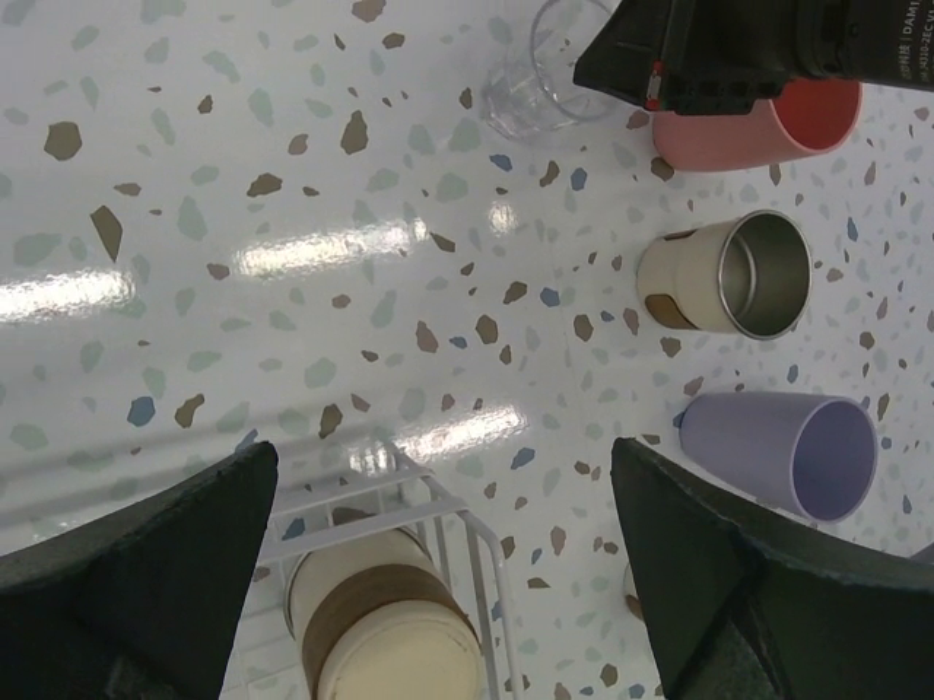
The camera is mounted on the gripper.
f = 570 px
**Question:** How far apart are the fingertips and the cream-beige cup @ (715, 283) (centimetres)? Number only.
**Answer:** 24.1

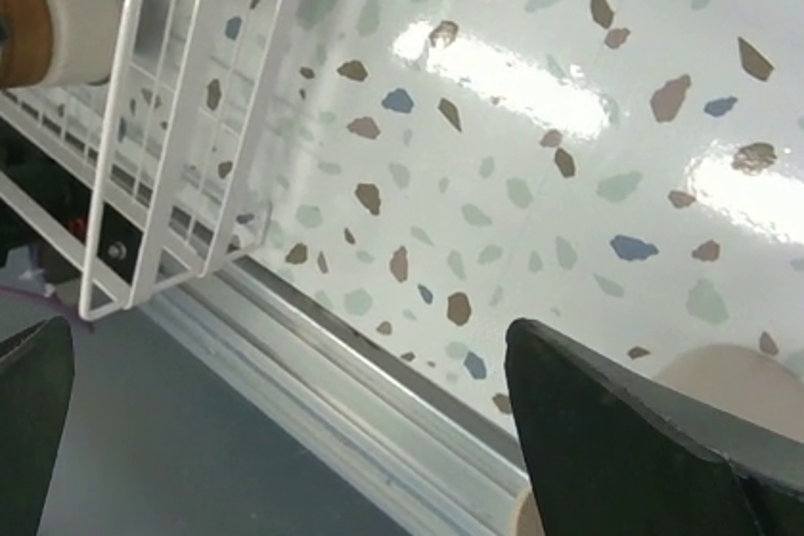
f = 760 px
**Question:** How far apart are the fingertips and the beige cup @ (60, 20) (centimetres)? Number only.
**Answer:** 32.6

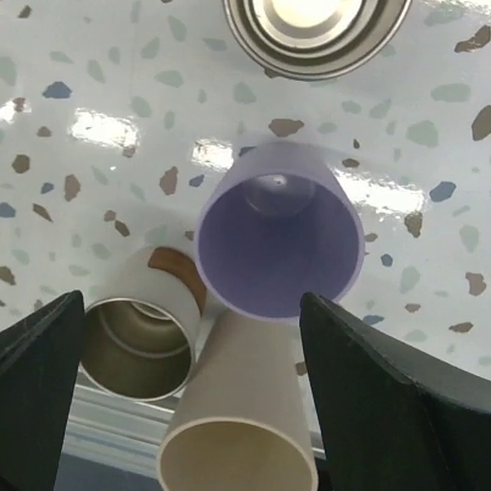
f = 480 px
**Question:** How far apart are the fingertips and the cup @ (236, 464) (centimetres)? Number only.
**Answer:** 19.9

